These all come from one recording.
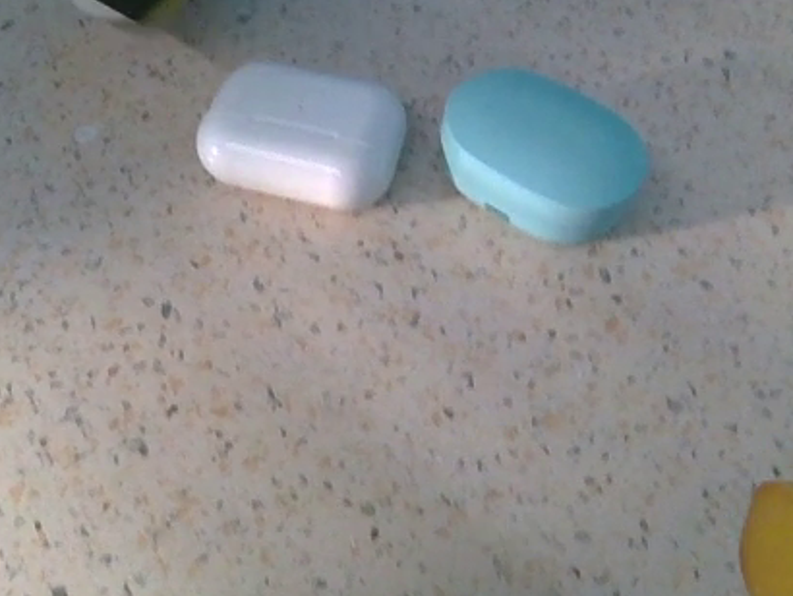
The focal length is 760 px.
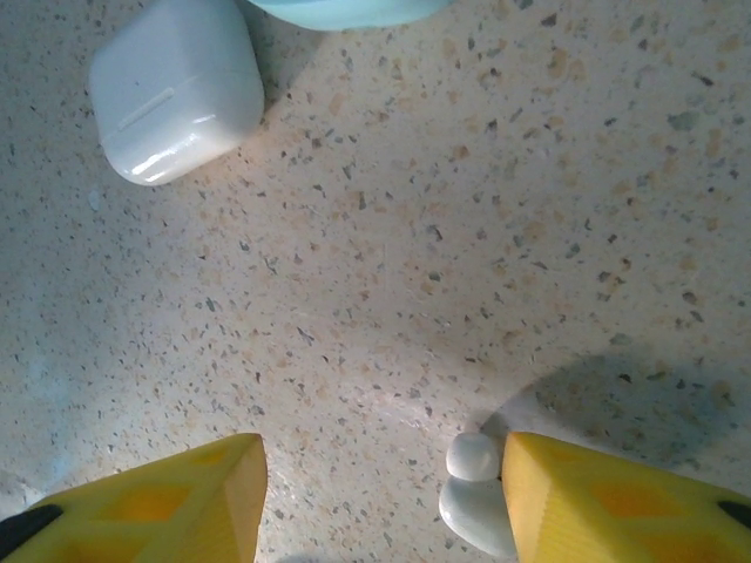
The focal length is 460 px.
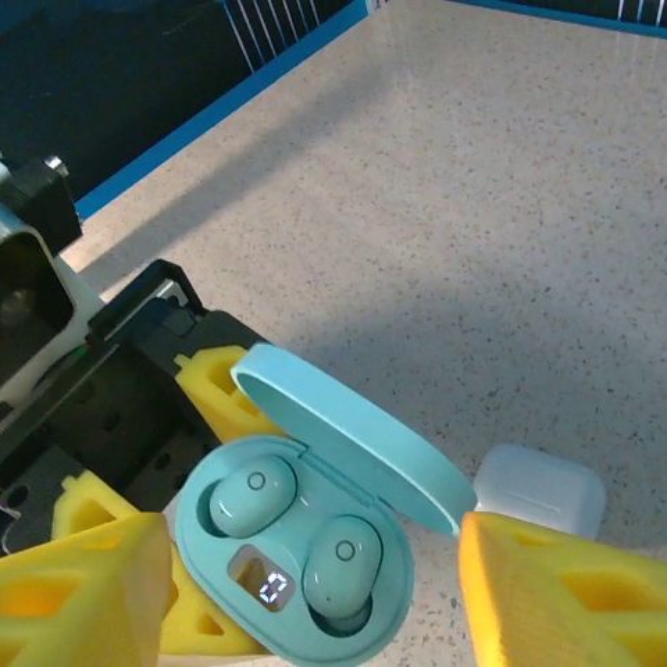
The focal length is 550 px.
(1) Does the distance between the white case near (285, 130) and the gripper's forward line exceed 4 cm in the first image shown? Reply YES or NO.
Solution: NO
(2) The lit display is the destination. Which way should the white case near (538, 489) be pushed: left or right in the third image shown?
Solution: left
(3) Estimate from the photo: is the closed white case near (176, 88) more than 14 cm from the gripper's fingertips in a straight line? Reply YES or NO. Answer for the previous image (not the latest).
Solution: NO
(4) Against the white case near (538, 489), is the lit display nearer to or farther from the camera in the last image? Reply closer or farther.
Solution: closer
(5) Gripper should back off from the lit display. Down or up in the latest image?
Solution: up
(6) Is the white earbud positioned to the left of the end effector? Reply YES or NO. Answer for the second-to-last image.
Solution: NO
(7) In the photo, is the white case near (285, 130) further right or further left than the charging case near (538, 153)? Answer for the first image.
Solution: left
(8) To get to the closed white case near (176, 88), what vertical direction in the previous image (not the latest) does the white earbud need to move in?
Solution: up
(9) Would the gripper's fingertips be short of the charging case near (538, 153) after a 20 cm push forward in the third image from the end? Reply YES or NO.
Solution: NO
